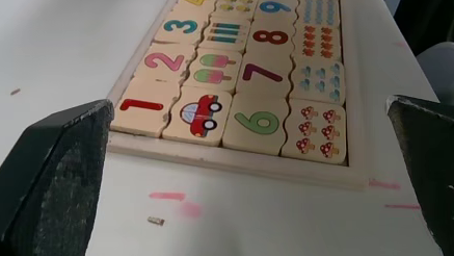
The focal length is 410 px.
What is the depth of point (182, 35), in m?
0.258
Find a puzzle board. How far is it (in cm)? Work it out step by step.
Location: (239, 82)
Opposite edges: (132, 58), (357, 83)
Apparent size = √((357 − 132)² + (83 − 58)²) = 226 px
Physical size ≈ 12.8 cm
Distance = focal length × physical size ÷ apparent size = 410 × 12.8 ÷ 226 = 23.2 cm
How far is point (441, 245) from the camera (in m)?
0.081
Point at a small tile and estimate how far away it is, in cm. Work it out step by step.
Location: (147, 101)
Opposite edges: (119, 102), (168, 110)
Apparent size = √((168 − 119)² + (110 − 102)²) = 50 px
Physical size ≈ 2.6 cm
Distance = focal length × physical size ÷ apparent size = 410 × 2.6 ÷ 50 = 21.3 cm
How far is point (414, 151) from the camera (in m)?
0.091
